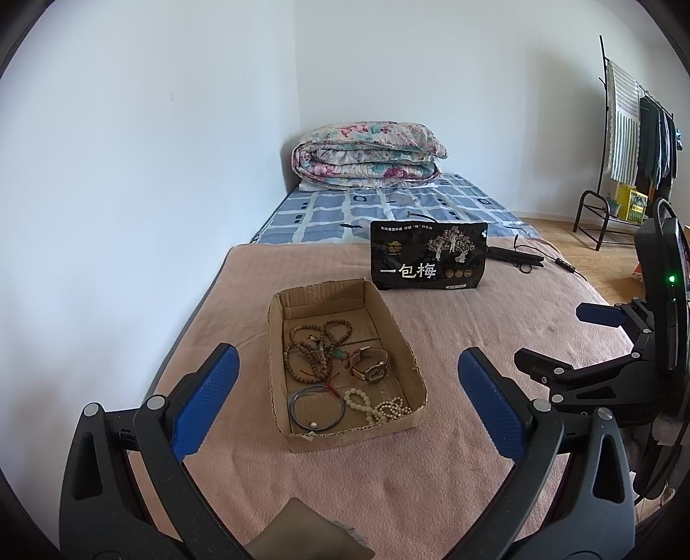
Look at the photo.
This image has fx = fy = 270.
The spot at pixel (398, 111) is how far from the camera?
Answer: 1441 millimeters
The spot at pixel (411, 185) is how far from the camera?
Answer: 1242 millimeters
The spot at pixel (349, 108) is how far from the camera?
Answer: 1442 millimeters
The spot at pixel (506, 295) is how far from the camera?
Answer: 496 millimeters
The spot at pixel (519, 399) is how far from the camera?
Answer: 66 millimeters
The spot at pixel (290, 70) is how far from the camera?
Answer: 1172 millimeters
